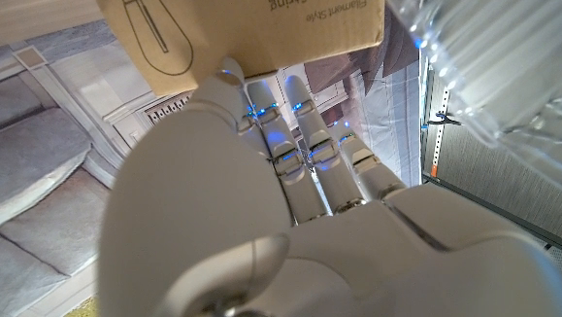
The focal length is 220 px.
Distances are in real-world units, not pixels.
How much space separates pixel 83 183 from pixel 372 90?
0.702m

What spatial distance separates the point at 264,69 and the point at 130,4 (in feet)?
0.262

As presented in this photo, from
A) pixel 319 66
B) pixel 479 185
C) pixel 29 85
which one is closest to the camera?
pixel 29 85

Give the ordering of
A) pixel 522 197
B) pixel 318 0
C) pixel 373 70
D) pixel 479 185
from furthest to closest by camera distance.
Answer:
pixel 479 185 → pixel 522 197 → pixel 373 70 → pixel 318 0

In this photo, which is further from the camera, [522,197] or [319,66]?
[522,197]

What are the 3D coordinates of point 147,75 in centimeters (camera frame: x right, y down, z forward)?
(-8.9, -5.0, 14.5)

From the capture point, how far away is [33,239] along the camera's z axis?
409 millimetres

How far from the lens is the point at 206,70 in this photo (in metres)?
0.136

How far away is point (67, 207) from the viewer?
42.1 centimetres

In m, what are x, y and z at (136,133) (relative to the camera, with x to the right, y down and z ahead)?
(-0.280, -0.044, 0.424)

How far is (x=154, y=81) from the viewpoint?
14.7cm

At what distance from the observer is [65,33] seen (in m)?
0.339

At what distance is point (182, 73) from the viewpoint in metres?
0.140

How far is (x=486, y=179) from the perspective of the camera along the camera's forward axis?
1.511m

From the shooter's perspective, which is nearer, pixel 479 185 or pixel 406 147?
pixel 406 147

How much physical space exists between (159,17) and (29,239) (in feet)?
1.738

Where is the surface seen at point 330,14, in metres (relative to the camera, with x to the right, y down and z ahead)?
(0.025, -0.066, 0.107)

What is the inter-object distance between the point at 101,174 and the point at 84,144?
5.9 centimetres

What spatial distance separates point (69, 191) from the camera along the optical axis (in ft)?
1.363

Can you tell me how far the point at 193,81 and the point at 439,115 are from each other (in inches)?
77.86

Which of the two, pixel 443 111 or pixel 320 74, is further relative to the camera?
pixel 443 111

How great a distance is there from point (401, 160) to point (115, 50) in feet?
2.714

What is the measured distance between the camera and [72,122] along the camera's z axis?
1.245 feet
